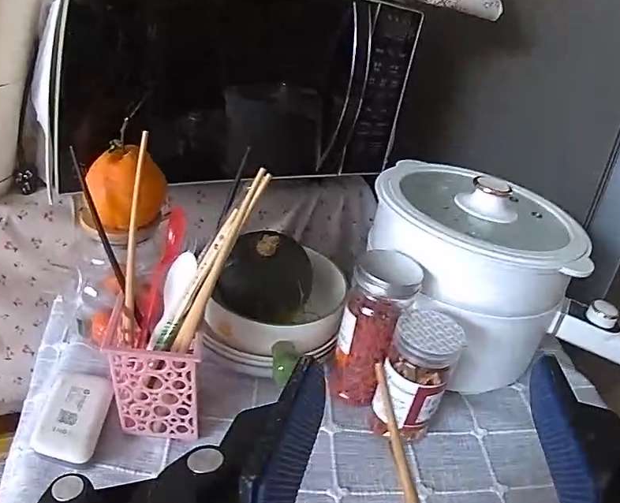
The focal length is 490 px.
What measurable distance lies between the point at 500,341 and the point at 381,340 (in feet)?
0.409

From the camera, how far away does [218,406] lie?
42.7cm

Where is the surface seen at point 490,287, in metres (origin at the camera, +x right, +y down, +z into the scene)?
(0.156, 0.032, 0.403)

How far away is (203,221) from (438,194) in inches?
11.91

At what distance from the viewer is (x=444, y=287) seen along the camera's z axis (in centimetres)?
41.7

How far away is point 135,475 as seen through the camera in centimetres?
34.4

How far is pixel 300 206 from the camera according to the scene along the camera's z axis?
0.685m

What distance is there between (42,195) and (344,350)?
0.405m

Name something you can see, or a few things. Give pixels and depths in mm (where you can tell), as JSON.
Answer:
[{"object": "grey quilted tablecloth", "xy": [337, 482], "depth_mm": 371}, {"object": "boxy black-glass microwave", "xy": [226, 88]}, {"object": "white round electric pot", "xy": [479, 270], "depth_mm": 399}]

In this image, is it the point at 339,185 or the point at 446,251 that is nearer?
the point at 446,251

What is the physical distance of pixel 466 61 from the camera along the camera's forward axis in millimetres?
742

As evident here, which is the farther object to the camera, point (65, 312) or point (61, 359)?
point (65, 312)

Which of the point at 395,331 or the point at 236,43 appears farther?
the point at 236,43

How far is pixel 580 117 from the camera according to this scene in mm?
582

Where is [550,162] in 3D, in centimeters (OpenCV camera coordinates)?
(34.3, -13.1, 63.3)

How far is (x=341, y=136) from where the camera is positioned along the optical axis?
62.5 cm

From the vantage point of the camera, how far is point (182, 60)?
0.478 meters

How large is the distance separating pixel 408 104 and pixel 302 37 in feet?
1.295
